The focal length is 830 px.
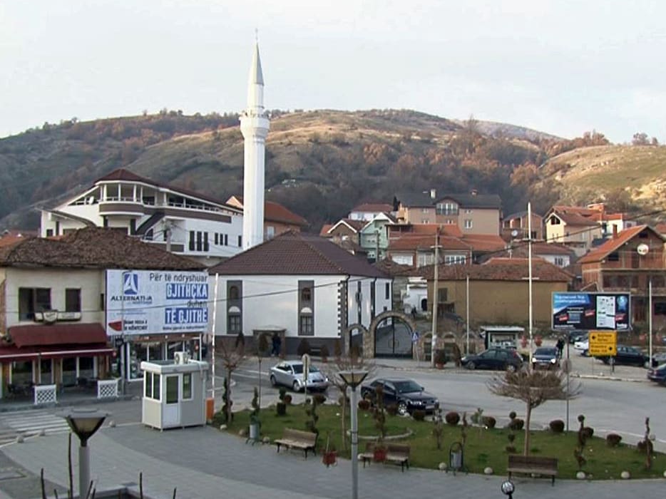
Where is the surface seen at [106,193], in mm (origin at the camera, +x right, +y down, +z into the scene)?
(-18716, -4627, 68331)

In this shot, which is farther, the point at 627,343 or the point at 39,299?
the point at 627,343

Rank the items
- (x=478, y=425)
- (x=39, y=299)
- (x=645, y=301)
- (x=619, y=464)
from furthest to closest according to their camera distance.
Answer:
(x=645, y=301)
(x=39, y=299)
(x=478, y=425)
(x=619, y=464)

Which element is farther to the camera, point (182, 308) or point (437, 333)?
point (437, 333)

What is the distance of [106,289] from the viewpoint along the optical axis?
126 feet

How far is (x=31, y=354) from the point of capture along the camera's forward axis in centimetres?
3449

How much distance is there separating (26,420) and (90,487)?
55.8 ft

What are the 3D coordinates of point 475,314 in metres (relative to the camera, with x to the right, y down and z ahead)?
(11.43, 5.24, 66.46)

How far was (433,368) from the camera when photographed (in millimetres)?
47478

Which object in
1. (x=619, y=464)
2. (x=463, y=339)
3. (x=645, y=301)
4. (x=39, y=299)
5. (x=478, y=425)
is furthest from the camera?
(x=645, y=301)

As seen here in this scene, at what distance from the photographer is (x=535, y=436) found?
1000 inches

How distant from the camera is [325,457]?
2121 centimetres

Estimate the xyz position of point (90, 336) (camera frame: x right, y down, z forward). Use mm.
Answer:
(-10830, 3908, 36969)

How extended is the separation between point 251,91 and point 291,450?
2242 inches

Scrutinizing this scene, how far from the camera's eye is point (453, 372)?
1803 inches

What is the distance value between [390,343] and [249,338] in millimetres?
10161

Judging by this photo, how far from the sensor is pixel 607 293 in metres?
50.1

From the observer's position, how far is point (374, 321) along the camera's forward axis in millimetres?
52659

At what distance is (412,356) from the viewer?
53.4m

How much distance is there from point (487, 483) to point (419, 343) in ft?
107

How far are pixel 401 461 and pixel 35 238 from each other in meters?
24.3

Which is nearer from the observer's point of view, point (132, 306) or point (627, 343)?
point (132, 306)

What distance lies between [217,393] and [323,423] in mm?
10958
